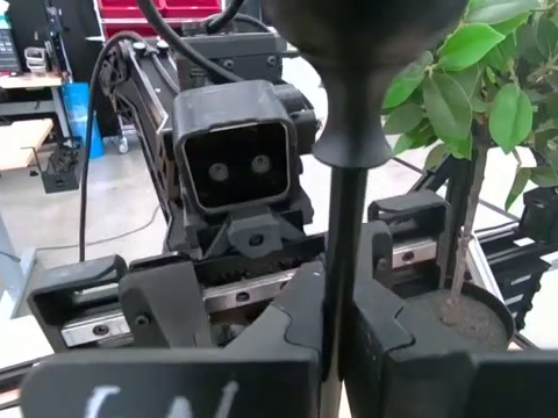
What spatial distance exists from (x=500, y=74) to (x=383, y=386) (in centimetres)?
25.5

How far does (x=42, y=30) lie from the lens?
3607 mm

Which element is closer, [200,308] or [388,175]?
[200,308]

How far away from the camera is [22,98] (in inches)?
140.15

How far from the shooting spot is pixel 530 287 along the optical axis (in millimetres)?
630

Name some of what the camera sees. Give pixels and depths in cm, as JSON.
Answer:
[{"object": "black candlestick", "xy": [337, 221], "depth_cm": 7.3}]

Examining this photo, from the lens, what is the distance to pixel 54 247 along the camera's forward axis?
2.266 metres

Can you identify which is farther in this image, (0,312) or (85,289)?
(0,312)

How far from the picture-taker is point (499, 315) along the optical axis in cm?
38.7

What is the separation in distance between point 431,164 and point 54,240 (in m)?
2.503

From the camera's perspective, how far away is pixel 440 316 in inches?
15.28

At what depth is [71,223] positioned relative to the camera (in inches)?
100.52

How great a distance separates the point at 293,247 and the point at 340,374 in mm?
87

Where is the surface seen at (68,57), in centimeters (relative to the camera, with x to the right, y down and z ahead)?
(-196.8, -141.6, 358.0)

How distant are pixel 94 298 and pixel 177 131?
0.078m

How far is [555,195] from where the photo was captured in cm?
59.3

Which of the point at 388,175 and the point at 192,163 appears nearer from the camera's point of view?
the point at 192,163

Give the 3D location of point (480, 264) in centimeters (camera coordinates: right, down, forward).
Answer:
(27.8, 7.6, 50.4)
